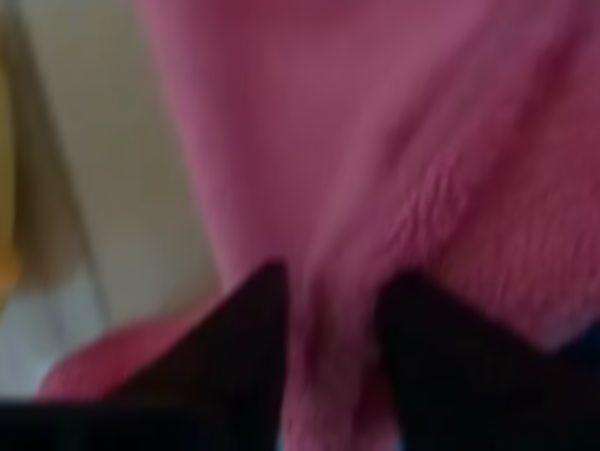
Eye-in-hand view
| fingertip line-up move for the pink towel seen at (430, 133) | 16 mm to the right and 29 mm up. |
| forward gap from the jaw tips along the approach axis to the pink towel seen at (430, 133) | 9 mm. |
